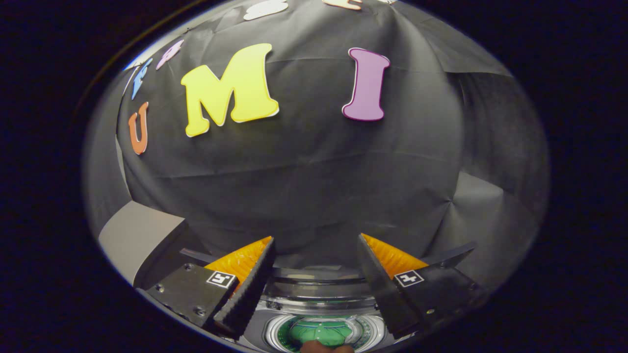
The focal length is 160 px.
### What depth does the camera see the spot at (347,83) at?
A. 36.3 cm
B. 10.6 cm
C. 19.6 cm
A.

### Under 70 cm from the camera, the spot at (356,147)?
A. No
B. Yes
B.

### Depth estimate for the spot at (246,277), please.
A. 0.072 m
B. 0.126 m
A.

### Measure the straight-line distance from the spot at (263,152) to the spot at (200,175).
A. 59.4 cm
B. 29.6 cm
B.

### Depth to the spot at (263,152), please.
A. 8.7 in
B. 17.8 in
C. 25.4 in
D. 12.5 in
B.

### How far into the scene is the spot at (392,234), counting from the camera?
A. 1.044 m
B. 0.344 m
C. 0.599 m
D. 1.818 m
C.

